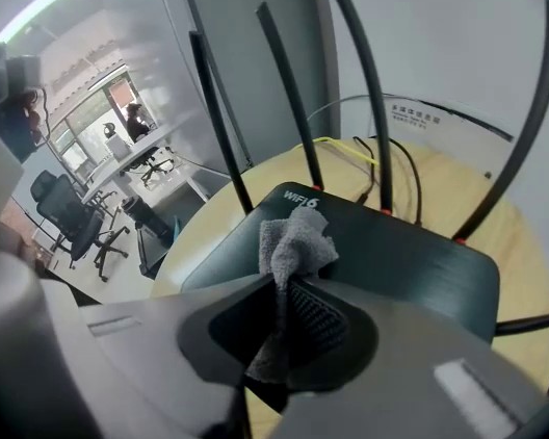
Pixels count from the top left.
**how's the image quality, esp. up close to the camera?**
A bit soft, with blurry close-up edges.

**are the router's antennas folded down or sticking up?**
They're sticking up.

**Could you check if the grey cloth @ (296, 242) is closer to the camera than 6 cm?**
no

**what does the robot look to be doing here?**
It looks like it's wiping down a WiFi router with a grey cloth held in the gripper.

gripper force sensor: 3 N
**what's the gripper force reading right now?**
The gripper force reads 3 N.

